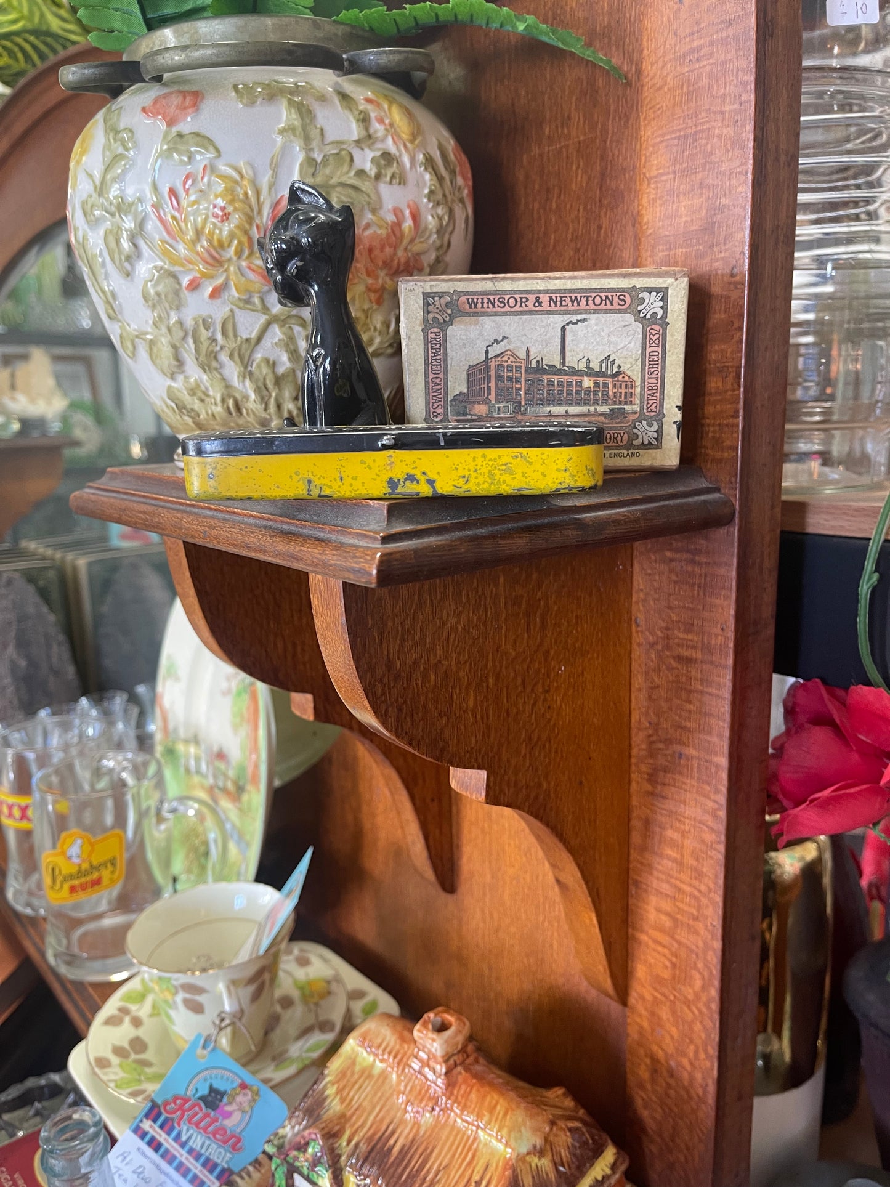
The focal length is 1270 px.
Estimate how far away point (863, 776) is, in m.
0.615
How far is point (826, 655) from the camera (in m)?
0.628
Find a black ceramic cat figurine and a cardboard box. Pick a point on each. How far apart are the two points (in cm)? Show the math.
Black ceramic cat figurine: at (323, 289), depth ≈ 53.8 cm
Cardboard box: at (550, 355), depth ≈ 55.7 cm
Offset across the image ≈ 10.1 cm
Depth offset = 55.7 − 53.8 = 1.9 cm
Straight-line distance = √(offset across the image² + depth offset²) = √(10.1² + 1.9²) = 10.3 cm
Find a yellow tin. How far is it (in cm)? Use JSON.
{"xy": [393, 461], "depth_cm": 47.6}
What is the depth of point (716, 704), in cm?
61.1
